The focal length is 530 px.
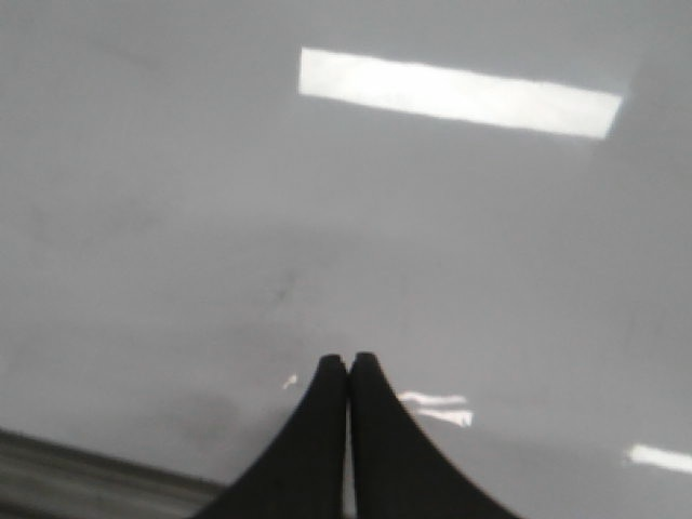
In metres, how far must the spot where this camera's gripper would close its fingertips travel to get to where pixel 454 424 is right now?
0.06

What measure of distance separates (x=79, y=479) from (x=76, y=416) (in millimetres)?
18

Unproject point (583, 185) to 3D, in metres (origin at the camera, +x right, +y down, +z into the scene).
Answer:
(0.075, -0.020, 0.171)

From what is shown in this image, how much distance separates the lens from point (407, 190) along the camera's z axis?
0.556 feet

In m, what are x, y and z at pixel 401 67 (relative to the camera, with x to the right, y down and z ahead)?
(0.017, -0.059, 0.175)

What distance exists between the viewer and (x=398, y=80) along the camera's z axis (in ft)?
0.57

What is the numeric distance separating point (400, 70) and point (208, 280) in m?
0.09

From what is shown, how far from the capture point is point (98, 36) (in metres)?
0.17

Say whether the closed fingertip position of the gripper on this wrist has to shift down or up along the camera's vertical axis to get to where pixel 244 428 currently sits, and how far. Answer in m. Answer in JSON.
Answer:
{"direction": "down", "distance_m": 0.022}

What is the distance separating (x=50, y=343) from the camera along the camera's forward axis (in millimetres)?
162

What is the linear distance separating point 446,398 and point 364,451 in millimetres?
90

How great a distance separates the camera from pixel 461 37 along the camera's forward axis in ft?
0.58

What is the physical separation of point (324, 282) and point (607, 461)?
100 mm

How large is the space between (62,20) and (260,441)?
5.92 inches

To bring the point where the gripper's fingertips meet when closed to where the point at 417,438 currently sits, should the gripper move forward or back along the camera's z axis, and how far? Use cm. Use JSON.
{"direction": "back", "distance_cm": 3.8}

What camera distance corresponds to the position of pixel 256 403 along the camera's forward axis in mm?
161

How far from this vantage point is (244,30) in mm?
176

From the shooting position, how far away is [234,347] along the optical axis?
16.3 centimetres

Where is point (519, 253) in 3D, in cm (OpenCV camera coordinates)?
(5.3, 0.2, 16.7)

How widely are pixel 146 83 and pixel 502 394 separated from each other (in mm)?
149

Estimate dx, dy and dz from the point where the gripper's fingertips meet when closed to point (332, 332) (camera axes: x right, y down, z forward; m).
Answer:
(-0.006, -0.006, 0.047)

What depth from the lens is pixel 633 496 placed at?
158 mm
